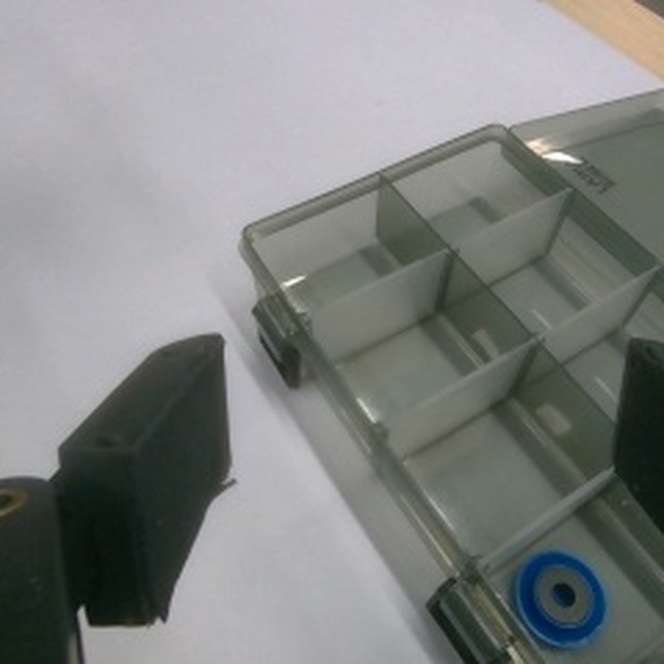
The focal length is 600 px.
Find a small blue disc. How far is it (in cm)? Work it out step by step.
Location: (560, 607)
Edge pixels: (515, 598), (604, 598)
Size in pixels = 604 - 515 = 89 px
Real size ≈ 2.9 cm
Depth = focal length * real size / size in pixels = 600 * 2.9 / 89 = 19.6 cm
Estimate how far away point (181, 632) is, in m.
0.188
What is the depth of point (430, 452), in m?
0.223
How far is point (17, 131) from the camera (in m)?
0.314
